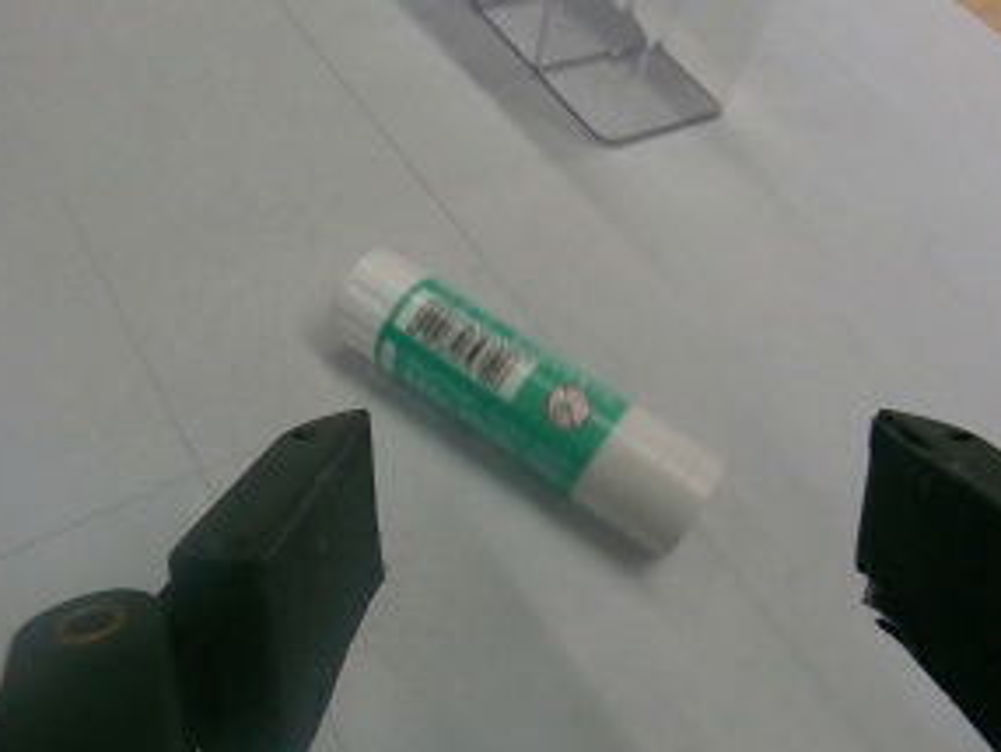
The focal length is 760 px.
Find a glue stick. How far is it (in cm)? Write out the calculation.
Position in the image: (631, 470)
Opposite edges: (346, 285), (698, 513)
Size in the image = √((698 - 346)² + (513 - 285)²) = 419 px
Physical size ≈ 9.5 cm
Depth = focal length × physical size / size in the image = 760 × 9.5 / 419 = 17.2 cm
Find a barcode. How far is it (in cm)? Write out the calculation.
Position in the image: (477, 351)
Opposite edges: (413, 309), (521, 380)
Size in the image = √((521 - 413)² + (380 - 309)²) = 129 px
Physical size ≈ 3.0 cm
Depth = focal length × physical size / size in the image = 760 × 3.0 / 129 = 17.7 cm
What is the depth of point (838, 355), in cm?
22.6
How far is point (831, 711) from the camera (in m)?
0.170
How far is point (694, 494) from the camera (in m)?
0.165
